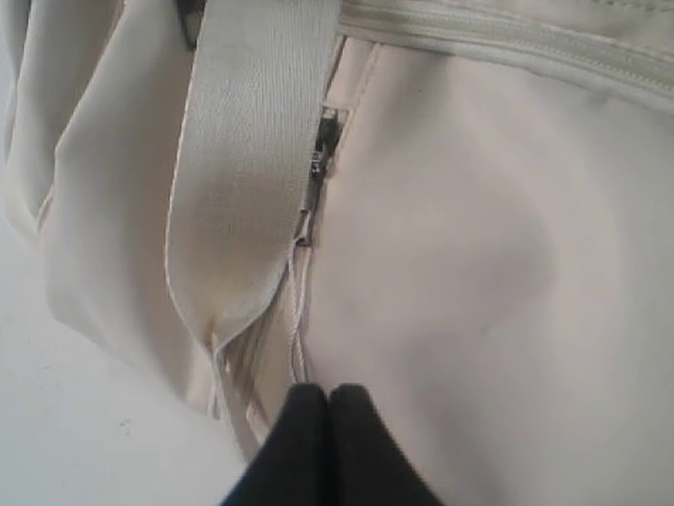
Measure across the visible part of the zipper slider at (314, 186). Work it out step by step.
Physical size ≈ 4.2 cm
Endpoints: (300, 246), (333, 111)
Size in pixels = √((333 - 300)² + (246 - 111)²) = 139 px
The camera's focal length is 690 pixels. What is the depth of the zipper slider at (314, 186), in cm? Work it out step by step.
Distance = focal length · physical size / size in pixels = 690 · 4.2 / 139 = 20.8 cm
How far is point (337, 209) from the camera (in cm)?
20.8
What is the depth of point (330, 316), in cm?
20.9
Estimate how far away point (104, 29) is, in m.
0.228
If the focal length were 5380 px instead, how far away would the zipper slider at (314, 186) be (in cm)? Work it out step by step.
Distance = focal length · physical size / size in pixels = 5380 · 4.2 / 139 = 162.6 cm
